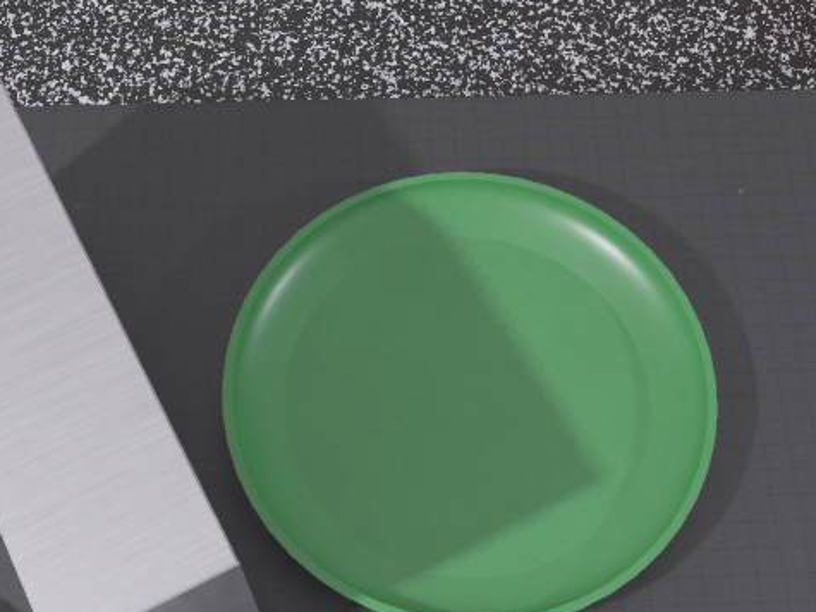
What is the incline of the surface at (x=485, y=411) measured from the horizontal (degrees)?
0
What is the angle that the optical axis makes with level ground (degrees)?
64
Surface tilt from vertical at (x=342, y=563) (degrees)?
60
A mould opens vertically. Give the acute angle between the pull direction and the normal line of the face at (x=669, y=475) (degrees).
30
